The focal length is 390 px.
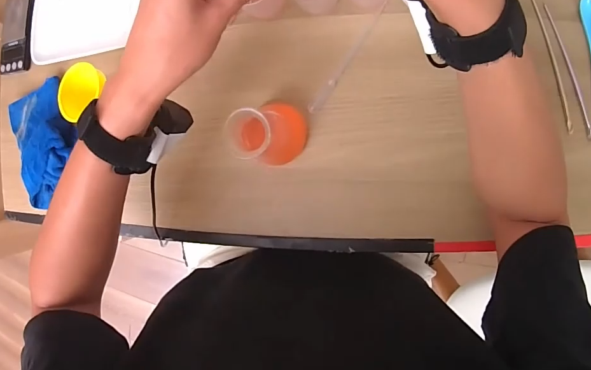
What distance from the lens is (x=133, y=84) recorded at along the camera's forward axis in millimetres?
242

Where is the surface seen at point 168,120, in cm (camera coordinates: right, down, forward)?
(-10.4, -5.3, 30.7)

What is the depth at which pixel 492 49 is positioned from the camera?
0.624ft

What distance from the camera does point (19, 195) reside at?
500mm

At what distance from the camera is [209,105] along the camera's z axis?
422 mm

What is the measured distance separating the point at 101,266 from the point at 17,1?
463 mm

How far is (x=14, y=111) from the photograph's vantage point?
0.467m

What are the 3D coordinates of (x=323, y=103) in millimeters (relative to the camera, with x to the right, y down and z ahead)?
(30, -84, 402)

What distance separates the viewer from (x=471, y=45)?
195mm

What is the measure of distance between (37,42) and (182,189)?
318mm

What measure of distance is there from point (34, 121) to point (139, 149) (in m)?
0.314

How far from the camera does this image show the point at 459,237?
1.304ft

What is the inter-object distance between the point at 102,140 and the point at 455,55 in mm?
243

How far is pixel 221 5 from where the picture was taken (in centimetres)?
25.1

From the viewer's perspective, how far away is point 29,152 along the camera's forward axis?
452 mm

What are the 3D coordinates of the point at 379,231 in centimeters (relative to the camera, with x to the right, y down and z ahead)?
(9.0, 4.9, 41.0)
